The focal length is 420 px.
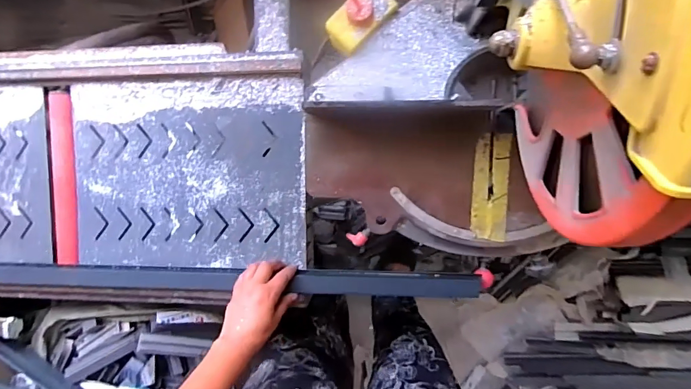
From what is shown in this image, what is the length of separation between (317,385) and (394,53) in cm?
52.3

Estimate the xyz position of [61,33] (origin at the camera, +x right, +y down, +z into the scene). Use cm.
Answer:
(-106.9, -60.5, 149.9)

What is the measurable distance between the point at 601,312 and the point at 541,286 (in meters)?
0.197

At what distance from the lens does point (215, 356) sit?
1.727ft

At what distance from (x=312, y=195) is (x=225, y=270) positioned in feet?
0.644

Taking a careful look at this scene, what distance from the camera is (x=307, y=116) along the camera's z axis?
655mm

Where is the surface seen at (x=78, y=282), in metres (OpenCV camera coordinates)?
(-0.470, 0.154, 0.711)

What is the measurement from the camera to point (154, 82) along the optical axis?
2.182 feet

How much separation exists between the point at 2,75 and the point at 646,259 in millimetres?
1595

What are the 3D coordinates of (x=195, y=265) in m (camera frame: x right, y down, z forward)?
(-0.255, 0.119, 0.694)

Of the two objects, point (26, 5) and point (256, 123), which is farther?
point (26, 5)

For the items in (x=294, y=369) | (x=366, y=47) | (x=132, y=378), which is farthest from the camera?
(x=132, y=378)

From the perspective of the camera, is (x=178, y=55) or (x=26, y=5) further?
(x=26, y=5)

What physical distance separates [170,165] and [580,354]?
1323mm

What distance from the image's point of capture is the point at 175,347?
799 millimetres

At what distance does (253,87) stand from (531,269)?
52.7 cm

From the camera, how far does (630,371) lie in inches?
51.36

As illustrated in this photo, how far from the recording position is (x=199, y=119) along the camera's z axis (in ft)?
2.210

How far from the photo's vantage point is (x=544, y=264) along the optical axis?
2.190 ft

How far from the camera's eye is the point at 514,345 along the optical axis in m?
1.370

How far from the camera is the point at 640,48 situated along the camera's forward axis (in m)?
0.228

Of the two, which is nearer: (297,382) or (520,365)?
(297,382)

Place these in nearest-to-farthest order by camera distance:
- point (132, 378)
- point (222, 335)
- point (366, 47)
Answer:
point (222, 335)
point (366, 47)
point (132, 378)
